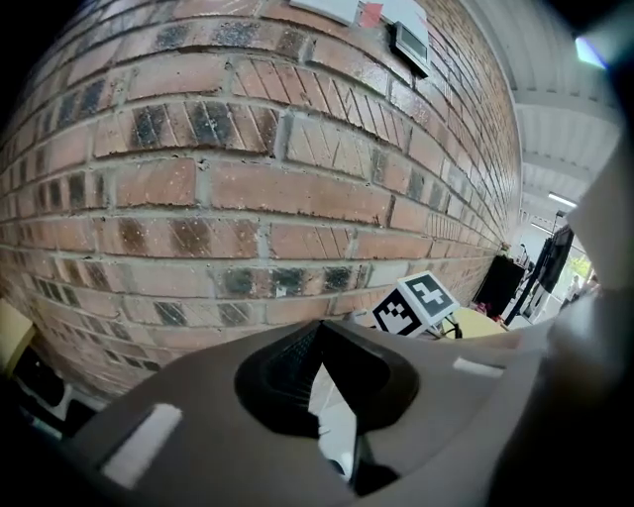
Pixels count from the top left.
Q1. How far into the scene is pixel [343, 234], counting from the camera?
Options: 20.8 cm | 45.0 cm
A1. 20.8 cm

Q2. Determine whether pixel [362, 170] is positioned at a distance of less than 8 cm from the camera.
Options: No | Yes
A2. No

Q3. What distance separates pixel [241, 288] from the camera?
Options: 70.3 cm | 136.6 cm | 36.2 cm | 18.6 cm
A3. 18.6 cm

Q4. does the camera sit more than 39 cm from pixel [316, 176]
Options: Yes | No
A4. No

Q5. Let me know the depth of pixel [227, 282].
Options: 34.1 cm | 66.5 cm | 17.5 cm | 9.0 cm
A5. 17.5 cm

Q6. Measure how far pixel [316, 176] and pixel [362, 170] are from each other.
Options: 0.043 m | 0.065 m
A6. 0.065 m

